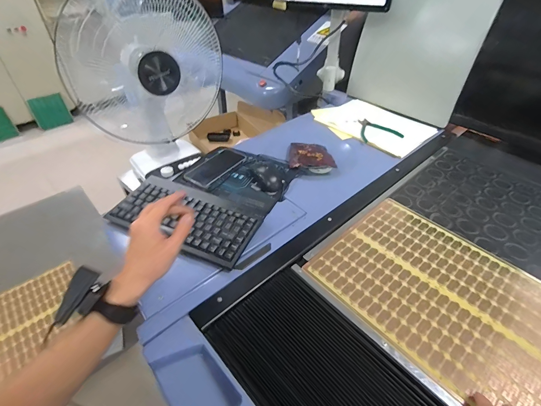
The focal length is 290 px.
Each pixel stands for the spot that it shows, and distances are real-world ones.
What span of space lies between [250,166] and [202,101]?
1.562 ft

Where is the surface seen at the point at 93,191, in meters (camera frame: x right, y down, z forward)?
(-1.322, -0.089, 2.157)

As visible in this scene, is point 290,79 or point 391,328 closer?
point 391,328

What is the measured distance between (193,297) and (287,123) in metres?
0.654

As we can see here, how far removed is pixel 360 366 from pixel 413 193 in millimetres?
424

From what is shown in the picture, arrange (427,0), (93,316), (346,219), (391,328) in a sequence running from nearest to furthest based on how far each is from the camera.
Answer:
1. (93,316)
2. (391,328)
3. (346,219)
4. (427,0)

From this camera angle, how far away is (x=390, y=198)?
2.179 feet

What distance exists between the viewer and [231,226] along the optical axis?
0.553 m

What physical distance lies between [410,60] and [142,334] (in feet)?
3.415

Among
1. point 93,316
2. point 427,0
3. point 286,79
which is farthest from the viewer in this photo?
point 286,79

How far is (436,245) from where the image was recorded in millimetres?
557

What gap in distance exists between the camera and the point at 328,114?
95.4 cm

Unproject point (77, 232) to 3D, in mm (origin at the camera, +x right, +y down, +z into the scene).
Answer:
(-697, 105, 1042)

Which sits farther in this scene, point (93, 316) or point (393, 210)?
point (393, 210)

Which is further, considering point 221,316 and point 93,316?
point 221,316

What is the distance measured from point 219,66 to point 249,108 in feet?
1.529

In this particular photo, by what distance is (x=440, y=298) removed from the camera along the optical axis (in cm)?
47.4

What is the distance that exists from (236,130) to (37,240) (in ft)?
3.000

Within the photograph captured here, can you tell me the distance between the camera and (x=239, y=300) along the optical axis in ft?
1.533

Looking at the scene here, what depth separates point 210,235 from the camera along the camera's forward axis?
0.537m

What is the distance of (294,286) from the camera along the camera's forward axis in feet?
1.623

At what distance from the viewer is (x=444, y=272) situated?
512 mm

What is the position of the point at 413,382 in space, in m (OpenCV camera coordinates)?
(0.188, 0.236, 0.380)
